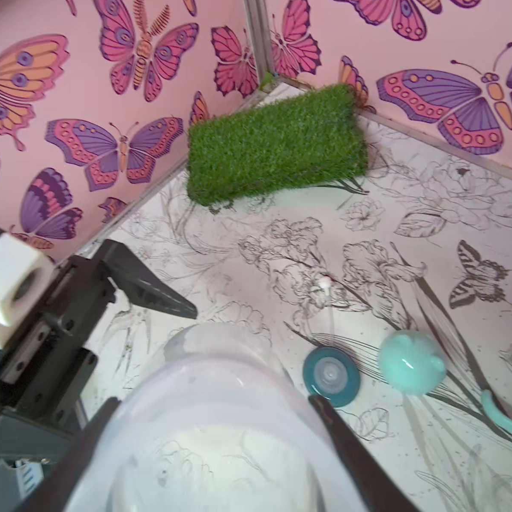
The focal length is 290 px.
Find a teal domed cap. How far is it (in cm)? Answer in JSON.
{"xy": [411, 355], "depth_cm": 32.1}
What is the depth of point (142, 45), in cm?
55.5
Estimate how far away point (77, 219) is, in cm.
68.5
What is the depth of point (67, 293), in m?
0.20
